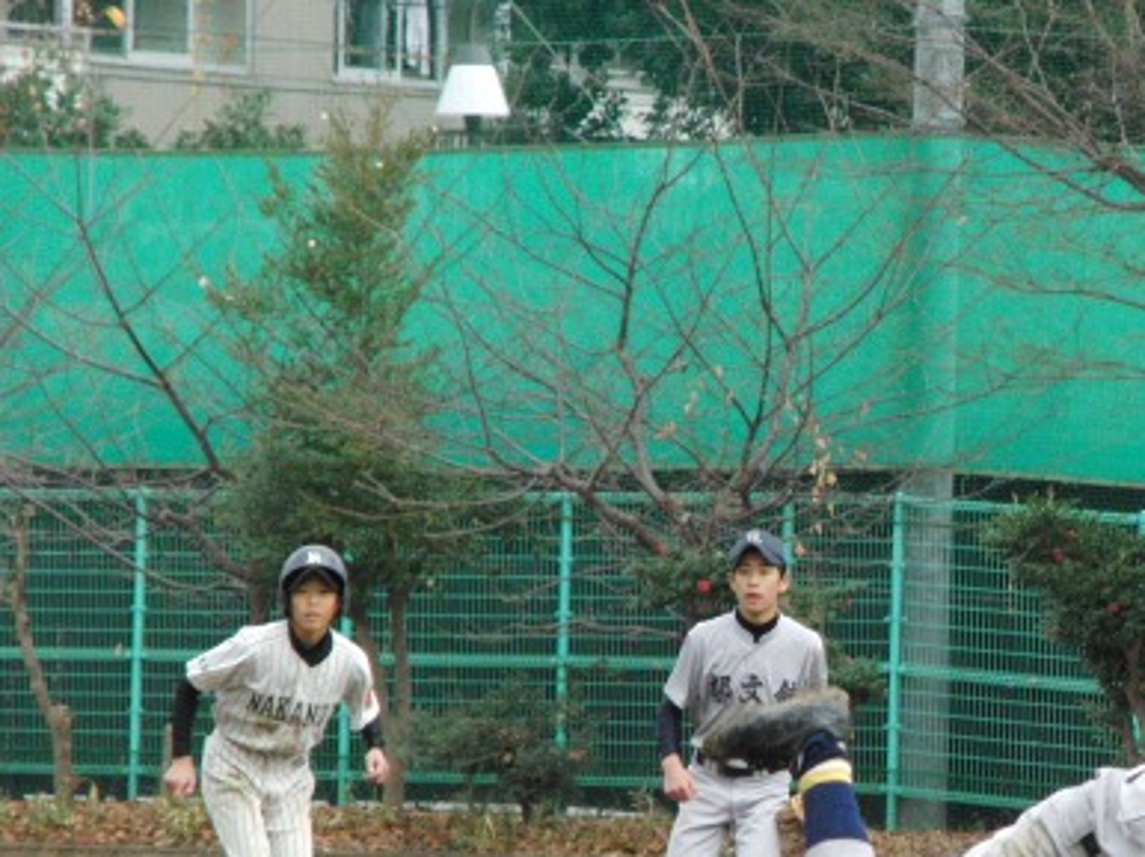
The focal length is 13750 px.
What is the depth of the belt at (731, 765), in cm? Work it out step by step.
Opposite edges: (692, 764), (780, 770)
Real size ≈ 28.2 cm
Size in pixels = √((780 − 692)² + (770 − 764)²) = 88 px
Depth = focal length × real size ÷ size in pixels = 13750 × 28.2 ÷ 88 = 4406.2 cm
